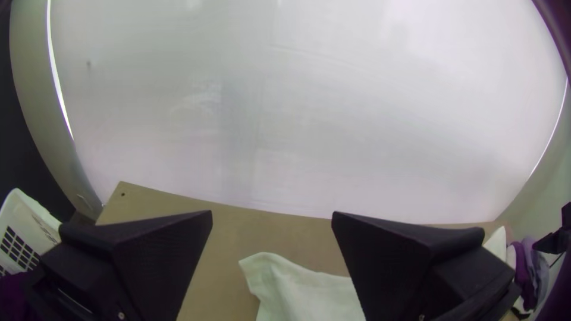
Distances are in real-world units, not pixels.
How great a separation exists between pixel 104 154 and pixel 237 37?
1.529 feet

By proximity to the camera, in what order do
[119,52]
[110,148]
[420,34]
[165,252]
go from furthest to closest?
[110,148] → [119,52] → [420,34] → [165,252]

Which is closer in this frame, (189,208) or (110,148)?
(189,208)

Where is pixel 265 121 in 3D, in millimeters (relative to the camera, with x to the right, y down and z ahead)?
(-9, -72, 339)

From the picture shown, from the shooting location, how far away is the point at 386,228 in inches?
2.49

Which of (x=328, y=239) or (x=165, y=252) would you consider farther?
(x=328, y=239)

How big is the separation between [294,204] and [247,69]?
1.016ft

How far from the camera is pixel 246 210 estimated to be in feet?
0.998

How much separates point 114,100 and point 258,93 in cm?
30.7

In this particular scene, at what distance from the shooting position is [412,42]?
219 mm

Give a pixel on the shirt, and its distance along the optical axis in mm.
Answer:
(298, 292), 220 mm

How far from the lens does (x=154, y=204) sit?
11.08 inches

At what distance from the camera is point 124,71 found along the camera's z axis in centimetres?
28.0

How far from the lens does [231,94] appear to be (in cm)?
31.2

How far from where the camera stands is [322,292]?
0.222 metres

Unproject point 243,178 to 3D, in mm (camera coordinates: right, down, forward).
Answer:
(-58, 30, 427)

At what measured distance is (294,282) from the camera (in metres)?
0.230

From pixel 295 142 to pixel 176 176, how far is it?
0.283 meters
